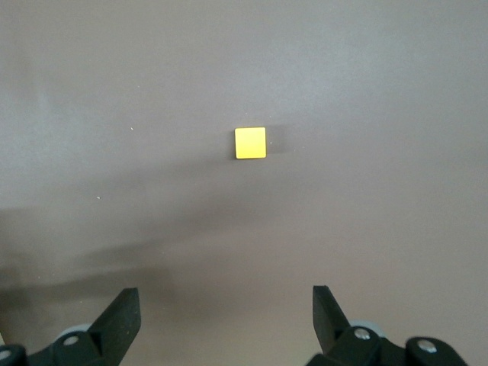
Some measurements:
**Determine the displacement, expressed in the gripper frame, that brings the fingertips to the block at column 249, row 137.
(A) left by 0.020 meters; up by 0.098 meters; forward by 0.342 meters (B) right by 0.020 meters; up by 0.098 meters; forward by 0.342 meters (C) right by 0.020 meters; down by 0.098 meters; forward by 0.342 meters (D) left by 0.020 meters; down by 0.098 meters; forward by 0.342 meters**
B

